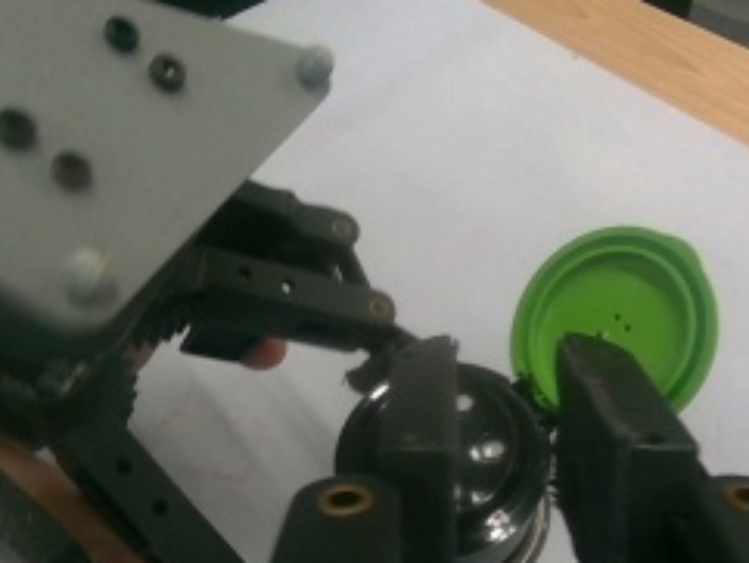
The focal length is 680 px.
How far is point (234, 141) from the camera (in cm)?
8.0
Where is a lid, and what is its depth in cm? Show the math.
Position in the image: (620, 287)
Edges: (514, 318), (716, 318)
Size in pixels = 716 - 514 = 202 px
True size ≈ 3.8 cm
Distance = focal length × true size / size in pixels = 680 × 3.8 / 202 = 12.8 cm
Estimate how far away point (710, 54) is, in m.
0.39
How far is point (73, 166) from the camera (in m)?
0.07
